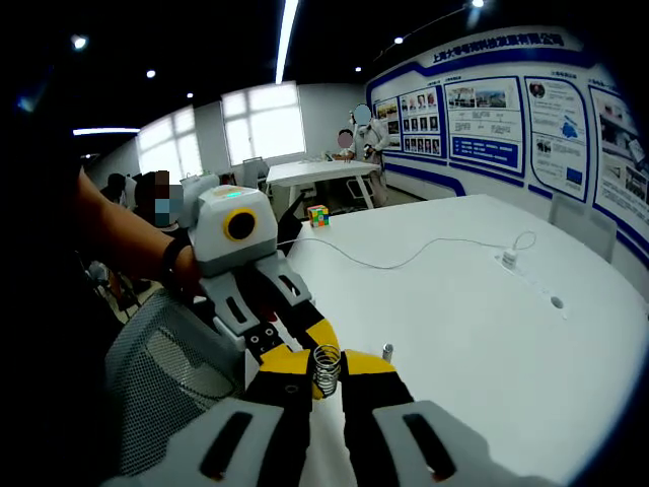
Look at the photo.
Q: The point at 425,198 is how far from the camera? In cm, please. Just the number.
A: 318.2
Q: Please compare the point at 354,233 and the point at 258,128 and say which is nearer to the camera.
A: point at 354,233
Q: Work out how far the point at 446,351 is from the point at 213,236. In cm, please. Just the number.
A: 31.7
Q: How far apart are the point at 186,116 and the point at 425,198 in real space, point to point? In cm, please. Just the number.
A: 507.6
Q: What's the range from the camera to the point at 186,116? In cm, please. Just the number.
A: 314.1
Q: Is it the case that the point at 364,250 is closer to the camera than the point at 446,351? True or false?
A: false
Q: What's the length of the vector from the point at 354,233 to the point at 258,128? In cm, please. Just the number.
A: 425.1
